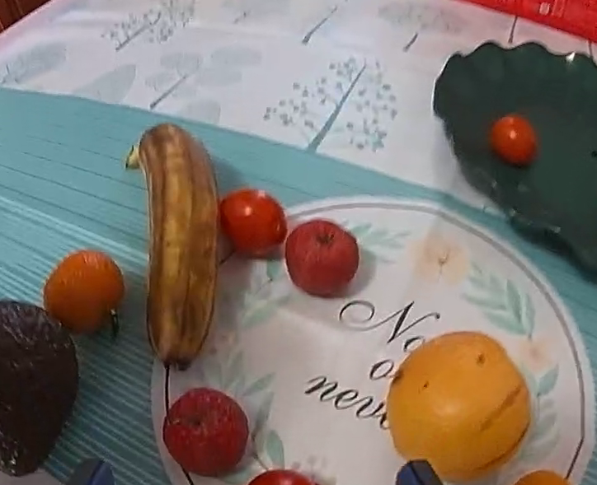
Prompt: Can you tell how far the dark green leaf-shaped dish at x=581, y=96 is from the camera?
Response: about 34.4 centimeters

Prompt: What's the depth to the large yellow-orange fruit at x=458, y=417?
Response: about 14.8 centimeters

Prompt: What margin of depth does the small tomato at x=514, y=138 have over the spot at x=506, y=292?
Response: about 4.4 centimeters

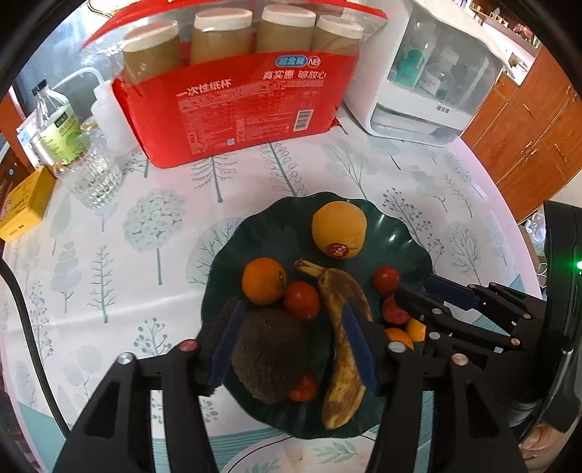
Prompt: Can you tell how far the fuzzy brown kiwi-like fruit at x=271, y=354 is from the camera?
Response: about 13.7 centimeters

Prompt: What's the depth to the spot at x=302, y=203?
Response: about 22.7 centimeters

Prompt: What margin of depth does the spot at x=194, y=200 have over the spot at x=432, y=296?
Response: about 7.1 centimeters

